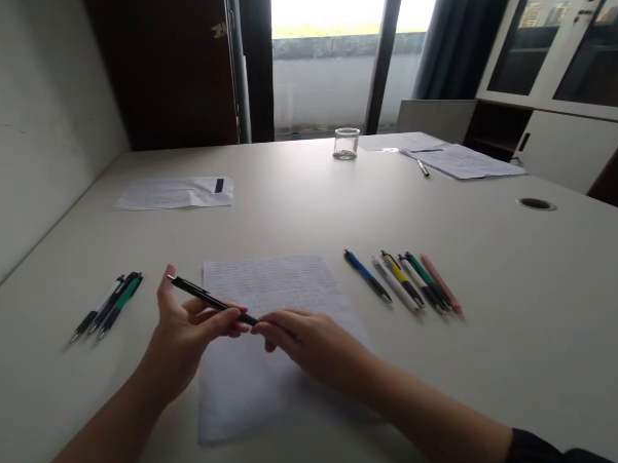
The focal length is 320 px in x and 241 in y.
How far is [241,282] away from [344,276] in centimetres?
16.3

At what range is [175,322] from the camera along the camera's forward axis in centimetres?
35.3

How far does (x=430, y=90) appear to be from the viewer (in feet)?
6.782

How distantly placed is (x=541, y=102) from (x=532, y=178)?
1.169 m

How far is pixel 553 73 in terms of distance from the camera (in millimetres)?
1560

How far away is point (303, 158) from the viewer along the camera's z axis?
1.060m

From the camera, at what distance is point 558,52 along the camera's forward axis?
1.470 m

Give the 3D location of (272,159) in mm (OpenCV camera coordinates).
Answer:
(-127, -325, 1051)

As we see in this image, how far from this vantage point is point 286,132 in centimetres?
322.1

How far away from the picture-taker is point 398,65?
85.40 inches

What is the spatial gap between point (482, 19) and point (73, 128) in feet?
7.269

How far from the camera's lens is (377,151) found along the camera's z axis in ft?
3.542

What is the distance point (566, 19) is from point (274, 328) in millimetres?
1973

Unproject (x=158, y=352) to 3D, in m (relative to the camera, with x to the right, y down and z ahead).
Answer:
(-0.148, 0.154, 0.324)

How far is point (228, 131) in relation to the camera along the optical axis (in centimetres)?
131.3

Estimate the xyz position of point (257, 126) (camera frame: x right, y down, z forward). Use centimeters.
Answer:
(-34.3, -94.1, 202.3)

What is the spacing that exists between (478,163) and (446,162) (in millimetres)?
82
